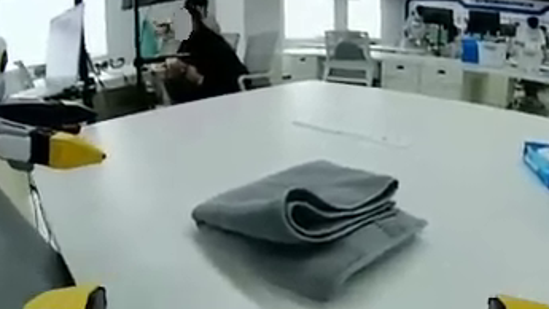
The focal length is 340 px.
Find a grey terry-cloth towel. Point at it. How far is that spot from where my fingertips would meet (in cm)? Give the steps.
Where the fingertips would meet: pixel (317, 272), depth: about 12.8 cm
Grey terry-cloth towel: pixel (317, 201), depth: about 29.8 cm
Ahead = object depth - fingertip depth = 29.8 - 12.8 = 17.0 cm
Right of the fingertips: about 1.4 cm
Down from the fingertips: about 0.4 cm
Distance = sqrt(ahead^2 + right^2 + down^2) = sqrt(17.0^2 + 1.4^2 + 0.4^2) = 17.1 cm
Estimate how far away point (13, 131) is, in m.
0.223
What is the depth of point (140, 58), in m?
1.914
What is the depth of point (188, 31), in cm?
233.5
